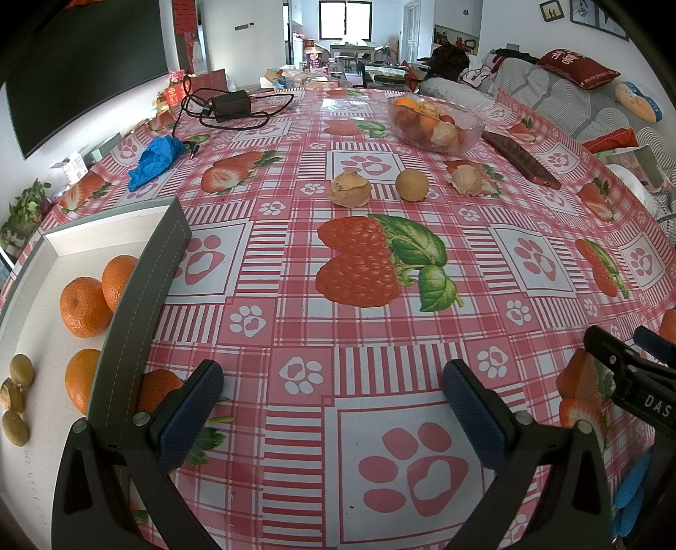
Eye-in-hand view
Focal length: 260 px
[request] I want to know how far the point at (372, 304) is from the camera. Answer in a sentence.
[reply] From the look of it, the point at (372, 304) is 13.4 centimetres from the camera.
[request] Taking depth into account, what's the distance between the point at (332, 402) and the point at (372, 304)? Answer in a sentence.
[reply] The point at (332, 402) and the point at (372, 304) sit about 5.5 centimetres from each other.
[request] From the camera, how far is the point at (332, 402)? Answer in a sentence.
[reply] The camera is separated from the point at (332, 402) by 10.4 centimetres.
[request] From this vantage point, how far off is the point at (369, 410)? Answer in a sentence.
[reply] Measured from the camera, the point at (369, 410) is 10.1 centimetres away.
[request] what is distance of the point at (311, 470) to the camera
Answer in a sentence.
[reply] The estimated depth of the point at (311, 470) from the camera is 8.6 centimetres.
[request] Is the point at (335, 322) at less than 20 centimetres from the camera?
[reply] Yes.
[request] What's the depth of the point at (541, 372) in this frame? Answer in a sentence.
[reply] The distance between the lens and the point at (541, 372) is 10.3 centimetres.
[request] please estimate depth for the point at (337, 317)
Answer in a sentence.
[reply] The camera sees the point at (337, 317) at a depth of 12.9 centimetres.
